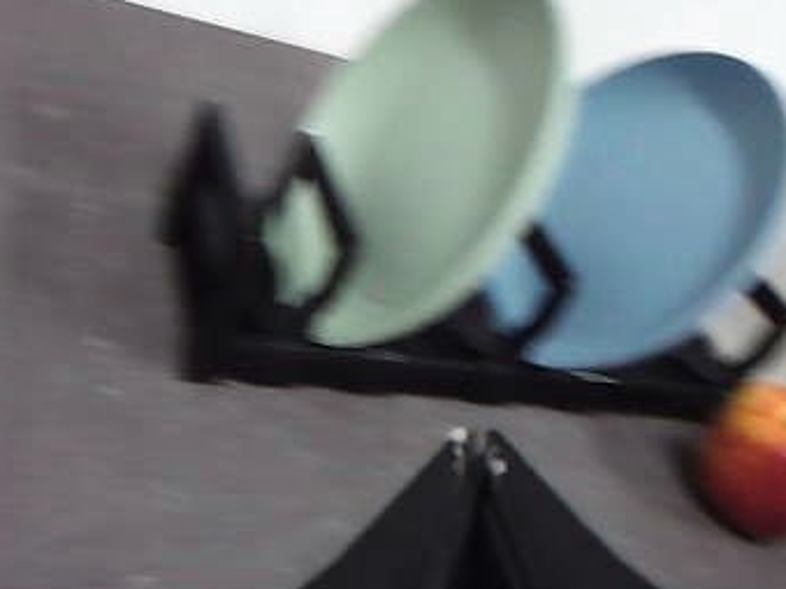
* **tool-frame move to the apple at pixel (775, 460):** 6in to the right, then 8in down, then 12in forward
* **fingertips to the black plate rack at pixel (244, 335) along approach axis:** 12in
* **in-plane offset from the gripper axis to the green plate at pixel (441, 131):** 1in to the left, then 2in down
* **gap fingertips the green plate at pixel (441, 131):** 16in
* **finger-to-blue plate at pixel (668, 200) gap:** 18in
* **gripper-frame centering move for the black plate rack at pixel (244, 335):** 4in to the left, then 5in down
